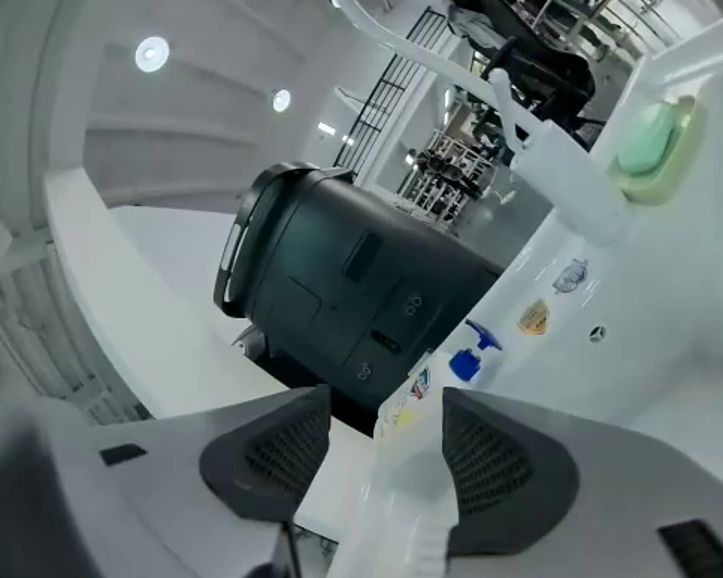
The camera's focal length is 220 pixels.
Prompt: Say the depth of the spot at pixel <529, 144>. [m] Tell me briefly.
Response: That's 0.132m.

Prompt: Please report the distance between the lens and the spot at pixel <271, 265>. [m] Tell me briefly.
Response: Roughly 0.593m from the viewpoint.

Prompt: The spot at pixel <174, 297> — depth in m? Tell me briefly.
Response: The spot at pixel <174, 297> sits about 0.577m away.

Prompt: The spot at pixel <353, 230> is how far from the camera in m? Tell me briefly.
Response: Roughly 0.524m from the viewpoint.

Prompt: Looking at this photo, is the spot at pixel <332, 306> farther from the camera than the spot at pixel <287, 103>?
Response: nope

